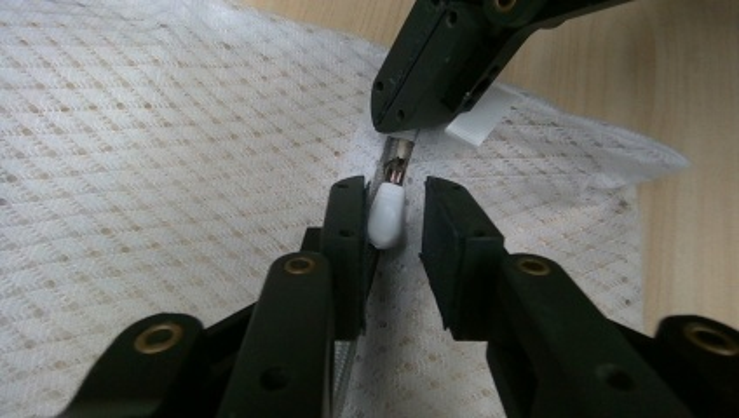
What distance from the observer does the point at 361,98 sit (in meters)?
0.12

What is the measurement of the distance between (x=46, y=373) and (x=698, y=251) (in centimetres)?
18.5

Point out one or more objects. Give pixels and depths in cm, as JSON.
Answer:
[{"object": "small white tag", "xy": [478, 119], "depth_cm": 10.2}]

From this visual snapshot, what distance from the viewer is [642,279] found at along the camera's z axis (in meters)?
0.11

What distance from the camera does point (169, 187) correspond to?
108 mm

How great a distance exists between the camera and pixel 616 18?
0.15 meters

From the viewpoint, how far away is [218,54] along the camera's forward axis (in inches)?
4.81

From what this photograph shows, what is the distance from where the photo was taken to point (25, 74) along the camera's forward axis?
0.11 meters

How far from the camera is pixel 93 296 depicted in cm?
9.6

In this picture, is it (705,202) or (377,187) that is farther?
(705,202)

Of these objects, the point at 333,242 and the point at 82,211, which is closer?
the point at 333,242

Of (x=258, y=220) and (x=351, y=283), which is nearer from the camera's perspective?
(x=351, y=283)

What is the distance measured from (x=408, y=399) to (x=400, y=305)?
0.02 m

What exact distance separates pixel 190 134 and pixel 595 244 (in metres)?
0.13

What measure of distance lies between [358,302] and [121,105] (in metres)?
0.10

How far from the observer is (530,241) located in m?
0.11

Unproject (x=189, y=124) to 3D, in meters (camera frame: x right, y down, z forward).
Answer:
(-0.055, -0.026, 0.114)

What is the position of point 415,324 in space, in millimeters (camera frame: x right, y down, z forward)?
(13, 32, 103)
